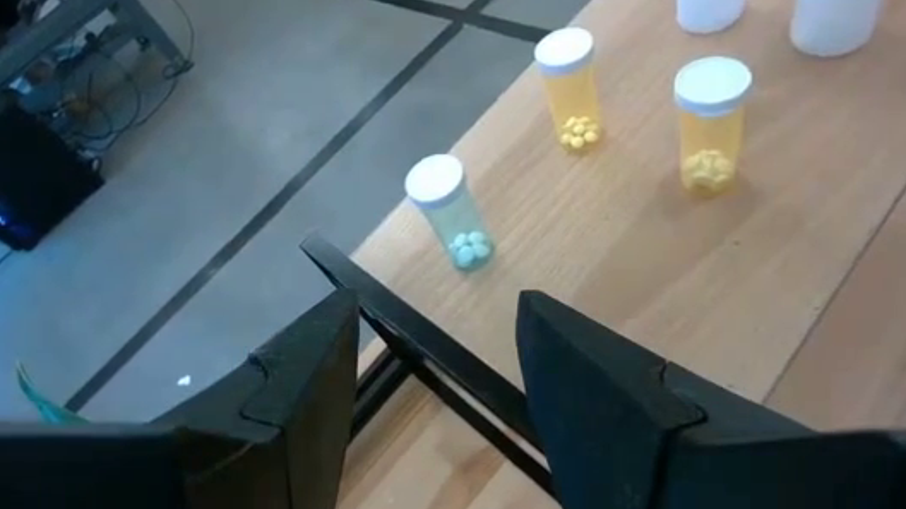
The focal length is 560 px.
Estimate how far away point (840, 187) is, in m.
0.23
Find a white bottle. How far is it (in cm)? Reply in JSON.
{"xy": [826, 4], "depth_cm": 25.3}
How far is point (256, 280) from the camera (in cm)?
176.1
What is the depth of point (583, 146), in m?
0.29
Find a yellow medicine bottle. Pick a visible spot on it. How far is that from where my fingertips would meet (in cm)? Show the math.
Where the fingertips would meet: pixel (448, 317), depth ≈ 11.0 cm
Yellow medicine bottle: pixel (567, 47), depth ≈ 25.6 cm
Ahead = object depth − fingertip depth = 25.6 − 11.0 = 14.6 cm
Right of the fingertips ≈ 6.9 cm
Down from the fingertips ≈ -9.9 cm
Distance = √(ahead² + right² + down²) = √(14.6² + 6.9² + (-9.9)²) = 18.9 cm
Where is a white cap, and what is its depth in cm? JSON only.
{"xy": [715, 77], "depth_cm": 21.4}
